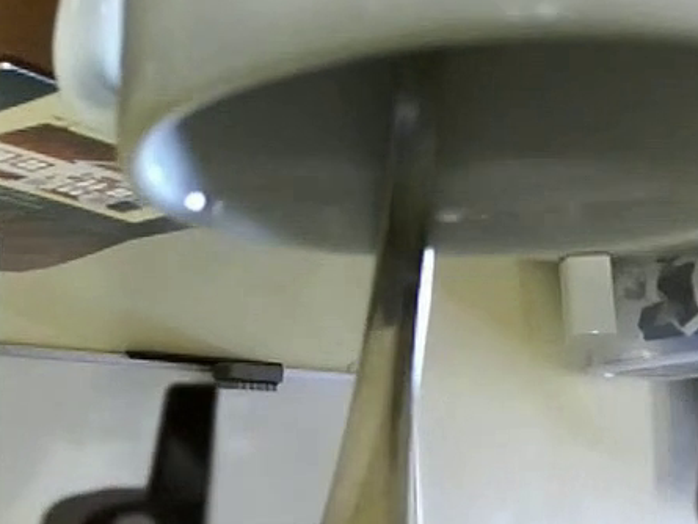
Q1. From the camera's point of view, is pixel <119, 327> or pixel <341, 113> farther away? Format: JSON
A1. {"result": "pixel <119, 327>"}

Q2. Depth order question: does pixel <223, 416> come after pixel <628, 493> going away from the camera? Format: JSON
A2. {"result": false}

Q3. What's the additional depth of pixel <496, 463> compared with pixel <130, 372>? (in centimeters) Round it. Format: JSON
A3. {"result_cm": 70}

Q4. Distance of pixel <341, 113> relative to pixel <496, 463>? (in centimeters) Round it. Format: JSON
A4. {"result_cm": 258}

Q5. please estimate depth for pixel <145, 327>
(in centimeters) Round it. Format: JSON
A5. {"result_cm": 200}

